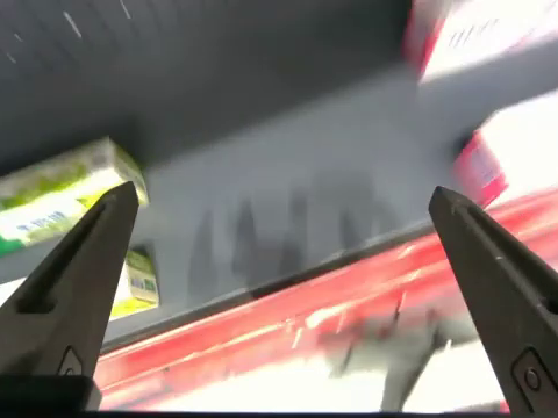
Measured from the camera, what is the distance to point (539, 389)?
7.9 cm

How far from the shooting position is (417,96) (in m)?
0.336

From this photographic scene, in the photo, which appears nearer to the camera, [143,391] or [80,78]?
[143,391]

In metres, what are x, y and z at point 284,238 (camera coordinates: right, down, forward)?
(0.003, 0.024, 0.304)

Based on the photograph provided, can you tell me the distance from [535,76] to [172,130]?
314 millimetres

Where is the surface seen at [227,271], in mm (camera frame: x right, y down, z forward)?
(-42, 50, 299)

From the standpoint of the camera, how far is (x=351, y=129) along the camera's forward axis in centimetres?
33.3

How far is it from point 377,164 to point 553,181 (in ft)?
0.386

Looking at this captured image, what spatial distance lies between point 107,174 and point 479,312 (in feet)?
0.858

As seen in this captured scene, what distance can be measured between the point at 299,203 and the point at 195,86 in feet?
0.521

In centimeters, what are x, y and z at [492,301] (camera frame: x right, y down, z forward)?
(5.3, 2.3, 9.7)

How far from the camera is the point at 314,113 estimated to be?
1.123 feet

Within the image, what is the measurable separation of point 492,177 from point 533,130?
3.7 centimetres

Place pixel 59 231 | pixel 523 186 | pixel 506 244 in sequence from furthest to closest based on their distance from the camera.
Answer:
1. pixel 59 231
2. pixel 523 186
3. pixel 506 244

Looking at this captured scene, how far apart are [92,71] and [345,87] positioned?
0.252 m

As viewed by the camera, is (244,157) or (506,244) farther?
(244,157)

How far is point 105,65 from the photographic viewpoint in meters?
0.377

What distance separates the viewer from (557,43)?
336 millimetres

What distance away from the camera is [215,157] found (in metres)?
0.338

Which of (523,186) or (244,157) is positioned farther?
(244,157)

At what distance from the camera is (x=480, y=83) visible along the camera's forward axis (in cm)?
33.3

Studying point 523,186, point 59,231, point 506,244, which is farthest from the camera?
point 59,231

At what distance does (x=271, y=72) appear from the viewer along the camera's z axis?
0.363 m
